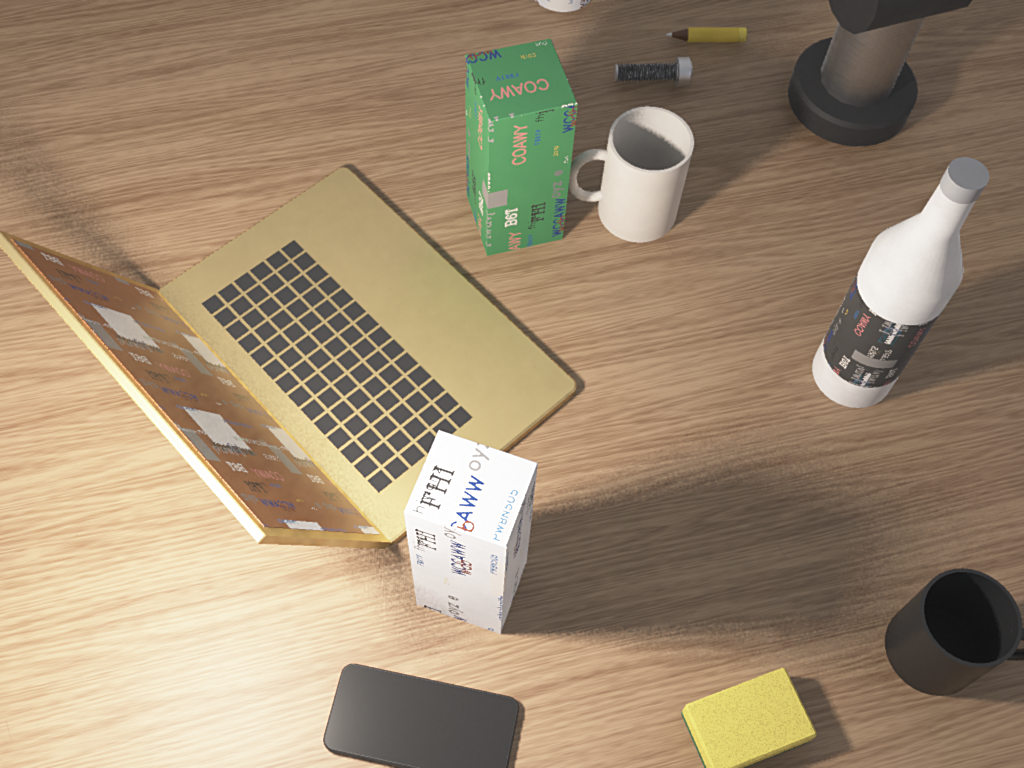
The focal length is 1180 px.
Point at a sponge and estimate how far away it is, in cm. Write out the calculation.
Pixel: (748, 722)
Edge pixels: (694, 744), (801, 701)
Span in the image = √((801 - 694)² + (744 - 701)²) = 115 px
Physical span ≈ 9.4 cm
Depth = focal length · physical span / span in the image = 1180 · 9.4 / 115 = 96.5 cm
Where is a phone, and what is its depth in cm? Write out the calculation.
Pixel: (418, 721)
Edge pixels: (332, 705), (512, 743)
Span in the image = √((512 - 332)² + (743 - 705)²) = 184 px
Physical span ≈ 14.8 cm
Depth = focal length · physical span / span in the image = 1180 · 14.8 / 184 = 94.9 cm
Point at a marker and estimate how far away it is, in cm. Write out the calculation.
Pixel: (711, 34)
Edge pixels: (666, 34), (746, 34)
Span in the image = 746 - 666 = 80 px
Physical span ≈ 8.8 cm
Depth = focal length · physical span / span in the image = 1180 · 8.8 / 80 = 129.8 cm
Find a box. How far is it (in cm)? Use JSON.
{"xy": [518, 144], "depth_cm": 103.9}
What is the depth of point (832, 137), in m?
1.250
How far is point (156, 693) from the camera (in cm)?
96.6
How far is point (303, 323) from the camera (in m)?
1.121
